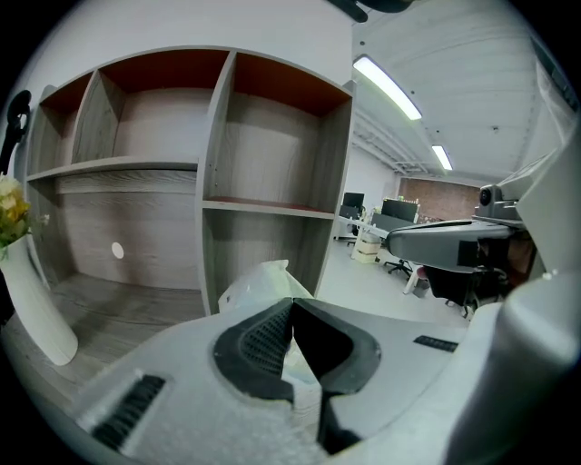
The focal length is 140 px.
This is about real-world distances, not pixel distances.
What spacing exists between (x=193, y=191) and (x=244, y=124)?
195mm

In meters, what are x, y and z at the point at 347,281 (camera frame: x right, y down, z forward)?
(0.810, 0.708, 1.863)

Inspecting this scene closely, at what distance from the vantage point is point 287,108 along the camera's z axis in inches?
11.17

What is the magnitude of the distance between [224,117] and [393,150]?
164.74 inches

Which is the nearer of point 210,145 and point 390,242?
point 390,242

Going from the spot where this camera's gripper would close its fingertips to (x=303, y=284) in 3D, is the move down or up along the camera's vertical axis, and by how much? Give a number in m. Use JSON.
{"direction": "down", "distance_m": 0.094}

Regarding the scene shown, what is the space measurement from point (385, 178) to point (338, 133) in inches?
185.77

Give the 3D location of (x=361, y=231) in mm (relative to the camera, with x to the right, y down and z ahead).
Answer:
(1363, -29, 2502)

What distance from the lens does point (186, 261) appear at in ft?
1.020

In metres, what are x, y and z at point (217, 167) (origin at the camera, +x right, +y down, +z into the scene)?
(-0.165, -0.145, 0.268)

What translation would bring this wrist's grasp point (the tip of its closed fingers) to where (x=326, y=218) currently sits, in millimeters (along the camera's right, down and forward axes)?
(69, -85, 187)

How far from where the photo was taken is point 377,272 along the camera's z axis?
2.178m

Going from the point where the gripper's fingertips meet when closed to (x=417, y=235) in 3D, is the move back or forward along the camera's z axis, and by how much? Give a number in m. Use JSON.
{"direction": "back", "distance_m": 0.023}

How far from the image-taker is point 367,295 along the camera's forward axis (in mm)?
1561

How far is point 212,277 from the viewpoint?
0.974 ft

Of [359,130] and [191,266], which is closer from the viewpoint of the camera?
[191,266]

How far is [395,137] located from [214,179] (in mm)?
3630

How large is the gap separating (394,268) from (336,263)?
113.6 centimetres

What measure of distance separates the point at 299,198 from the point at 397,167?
4816 mm

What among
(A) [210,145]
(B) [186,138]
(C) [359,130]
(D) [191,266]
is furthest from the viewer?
(C) [359,130]

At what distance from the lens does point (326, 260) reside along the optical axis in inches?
11.93

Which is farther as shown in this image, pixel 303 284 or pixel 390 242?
pixel 303 284

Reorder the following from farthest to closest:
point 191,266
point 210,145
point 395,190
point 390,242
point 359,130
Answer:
point 395,190
point 359,130
point 191,266
point 210,145
point 390,242

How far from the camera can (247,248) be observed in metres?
0.363

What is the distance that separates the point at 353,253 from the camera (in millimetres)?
2670

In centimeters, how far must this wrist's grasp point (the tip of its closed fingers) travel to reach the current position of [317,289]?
23.5

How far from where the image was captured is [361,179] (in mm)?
3421
